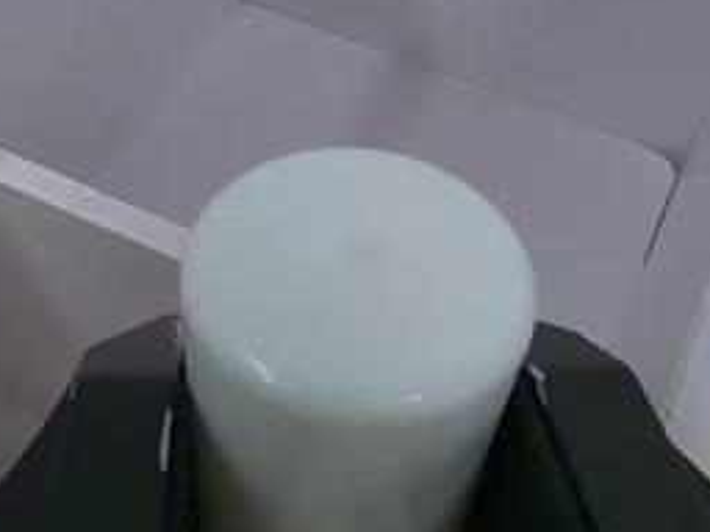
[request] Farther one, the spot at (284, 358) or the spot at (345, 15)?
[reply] The spot at (345, 15).
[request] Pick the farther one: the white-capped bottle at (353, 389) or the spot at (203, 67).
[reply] The spot at (203, 67).
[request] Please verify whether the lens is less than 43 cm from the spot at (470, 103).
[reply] Yep.
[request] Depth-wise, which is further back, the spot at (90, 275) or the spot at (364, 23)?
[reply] The spot at (364, 23).
